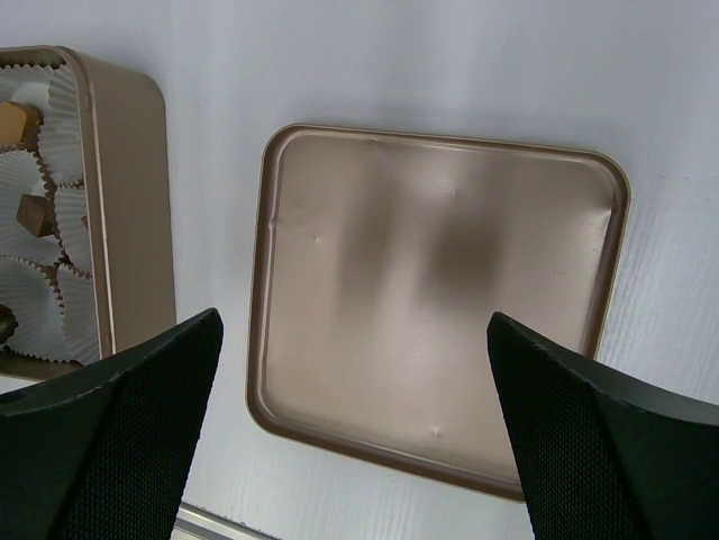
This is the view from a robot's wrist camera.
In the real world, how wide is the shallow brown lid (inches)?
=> About 7.5 inches, judging by the image.
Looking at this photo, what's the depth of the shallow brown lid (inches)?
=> That's 9.2 inches.
